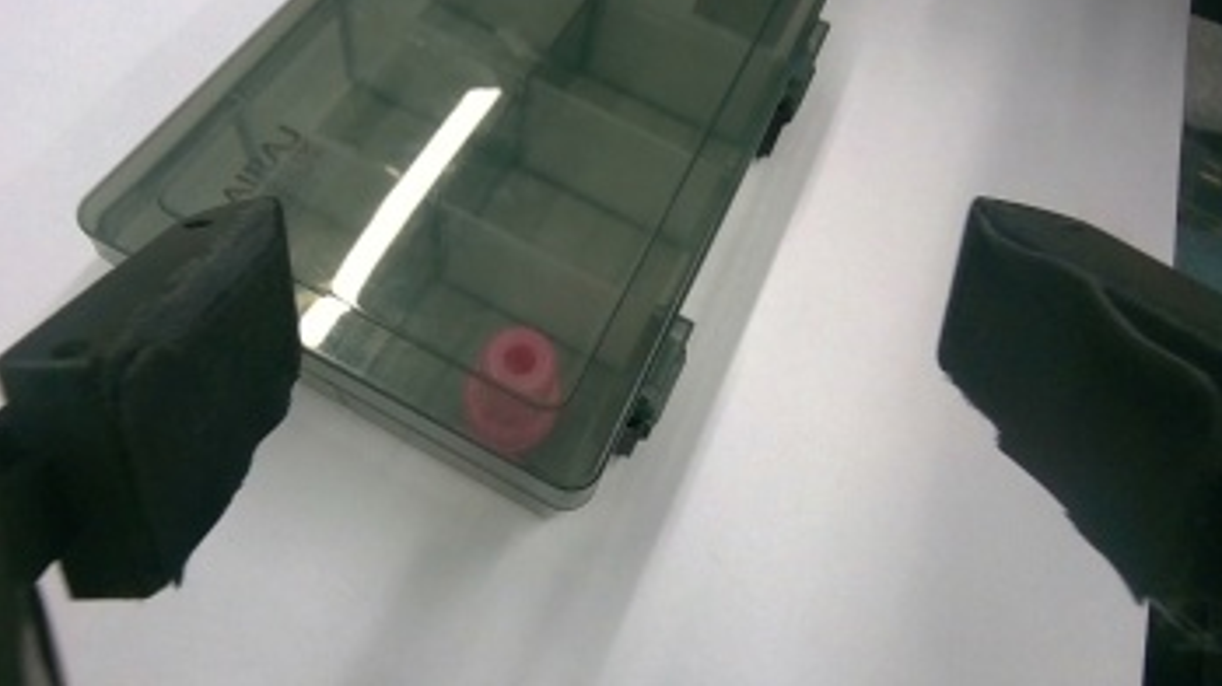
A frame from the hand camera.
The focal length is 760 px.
Query: is the pink spool down or up from the compartment box seen at (498, 106) in the photo? one word answer
Result: Down.
Query: In terms of width, is the pink spool smaller than 4.9 centimeters?
Result: Yes.
